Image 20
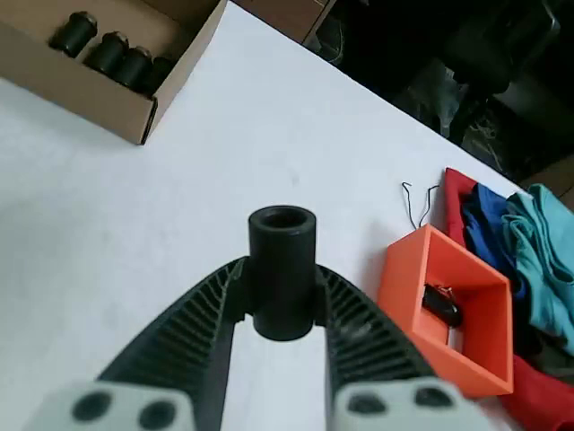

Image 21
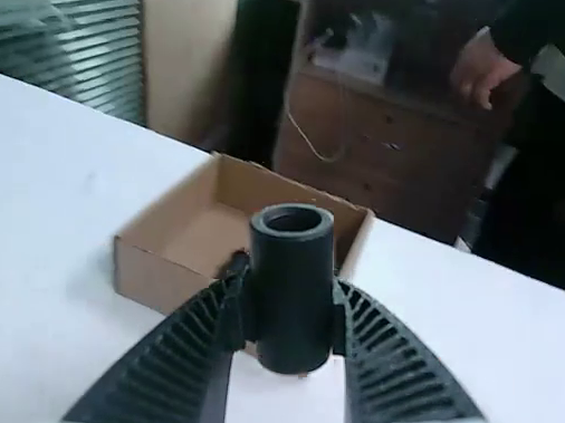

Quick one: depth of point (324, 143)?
132.5 centimetres
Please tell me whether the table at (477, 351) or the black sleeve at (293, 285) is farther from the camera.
the table
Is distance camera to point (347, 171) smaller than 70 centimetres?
no
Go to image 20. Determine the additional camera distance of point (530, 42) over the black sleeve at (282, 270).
148.2 centimetres
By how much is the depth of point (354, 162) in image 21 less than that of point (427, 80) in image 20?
68.1 centimetres
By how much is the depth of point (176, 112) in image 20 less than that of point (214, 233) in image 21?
11.9 centimetres
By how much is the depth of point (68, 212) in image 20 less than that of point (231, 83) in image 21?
146.0 centimetres
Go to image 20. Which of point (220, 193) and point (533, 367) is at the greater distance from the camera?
point (533, 367)
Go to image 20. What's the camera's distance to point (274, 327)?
13.1 centimetres
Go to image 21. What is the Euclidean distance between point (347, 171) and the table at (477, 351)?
97.8 centimetres
